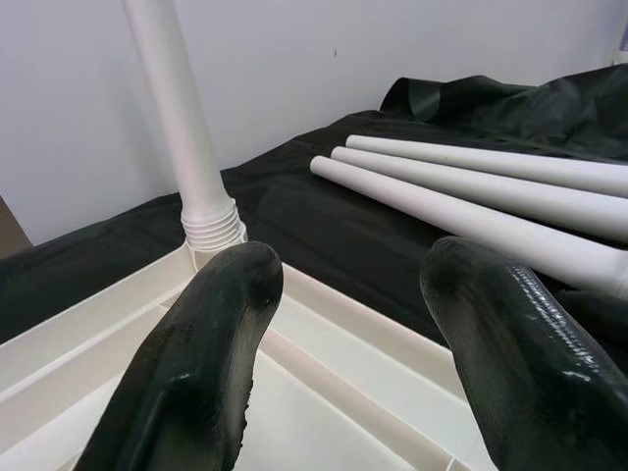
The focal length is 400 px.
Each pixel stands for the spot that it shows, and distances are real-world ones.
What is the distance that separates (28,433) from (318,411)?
191 mm

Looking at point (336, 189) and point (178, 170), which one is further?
point (336, 189)

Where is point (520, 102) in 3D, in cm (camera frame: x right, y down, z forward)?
(33.4, -21.6, 66.4)

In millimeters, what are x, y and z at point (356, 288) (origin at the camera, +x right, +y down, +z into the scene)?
(34, 51, 362)

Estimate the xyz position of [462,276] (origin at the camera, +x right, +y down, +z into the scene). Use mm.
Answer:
(28, 9, 78)

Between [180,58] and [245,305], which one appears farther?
[180,58]

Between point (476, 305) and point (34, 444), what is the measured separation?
0.31 metres

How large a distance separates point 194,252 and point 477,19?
0.81 m

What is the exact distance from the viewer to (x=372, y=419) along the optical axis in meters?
0.24

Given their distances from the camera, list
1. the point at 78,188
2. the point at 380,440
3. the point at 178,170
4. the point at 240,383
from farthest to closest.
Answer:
the point at 78,188, the point at 178,170, the point at 380,440, the point at 240,383

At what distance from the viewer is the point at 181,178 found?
32.6 cm

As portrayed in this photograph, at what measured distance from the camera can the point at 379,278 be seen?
14.65 inches

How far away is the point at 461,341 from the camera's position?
0.08 m

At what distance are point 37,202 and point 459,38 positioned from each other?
82.3cm

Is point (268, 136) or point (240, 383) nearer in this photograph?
point (240, 383)

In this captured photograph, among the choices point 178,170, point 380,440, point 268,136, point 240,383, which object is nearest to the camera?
point 240,383

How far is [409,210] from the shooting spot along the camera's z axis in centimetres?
45.6

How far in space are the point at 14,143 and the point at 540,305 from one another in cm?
50.4

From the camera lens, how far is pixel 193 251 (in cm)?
35.5

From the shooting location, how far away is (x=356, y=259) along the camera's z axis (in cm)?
40.3

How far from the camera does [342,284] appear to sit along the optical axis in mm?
370

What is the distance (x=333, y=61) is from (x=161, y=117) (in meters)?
0.45

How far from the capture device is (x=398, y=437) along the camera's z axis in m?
0.23
